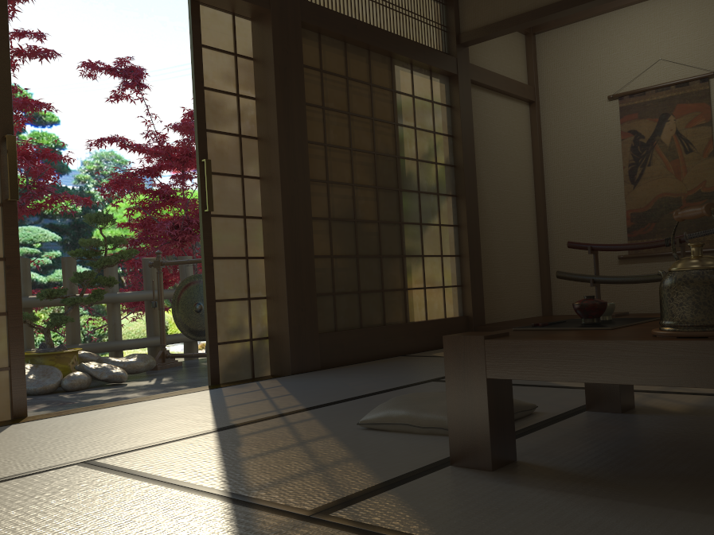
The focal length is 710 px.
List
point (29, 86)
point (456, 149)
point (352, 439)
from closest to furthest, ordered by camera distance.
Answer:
point (352, 439), point (456, 149), point (29, 86)

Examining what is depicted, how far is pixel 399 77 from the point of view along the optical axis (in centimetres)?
540

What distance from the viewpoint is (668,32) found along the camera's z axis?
20.0 ft

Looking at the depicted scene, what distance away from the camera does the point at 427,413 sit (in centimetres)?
233

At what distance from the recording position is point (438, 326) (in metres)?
5.49

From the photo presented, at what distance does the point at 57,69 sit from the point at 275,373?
737cm

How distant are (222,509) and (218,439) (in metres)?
0.83

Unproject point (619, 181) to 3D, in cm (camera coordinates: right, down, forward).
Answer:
(239, -78, 640)

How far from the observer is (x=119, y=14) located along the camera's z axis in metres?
10.3

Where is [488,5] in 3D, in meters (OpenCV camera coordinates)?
(1.07, -2.13, 5.73)

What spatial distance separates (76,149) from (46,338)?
5244 mm

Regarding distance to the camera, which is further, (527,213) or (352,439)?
(527,213)

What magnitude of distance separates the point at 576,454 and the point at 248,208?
287 centimetres

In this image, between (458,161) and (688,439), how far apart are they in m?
4.08

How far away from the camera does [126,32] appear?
34.0ft

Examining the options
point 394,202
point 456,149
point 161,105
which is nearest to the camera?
point 394,202

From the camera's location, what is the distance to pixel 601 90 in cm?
650

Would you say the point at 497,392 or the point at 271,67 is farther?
the point at 271,67

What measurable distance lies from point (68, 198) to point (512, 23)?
4237mm

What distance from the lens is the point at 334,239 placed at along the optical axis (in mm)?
4748

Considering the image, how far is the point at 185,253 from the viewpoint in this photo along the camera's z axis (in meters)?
8.02

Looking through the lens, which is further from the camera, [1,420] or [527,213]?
[527,213]

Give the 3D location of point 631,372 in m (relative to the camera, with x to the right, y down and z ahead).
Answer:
(0.61, 0.23, 1.56)
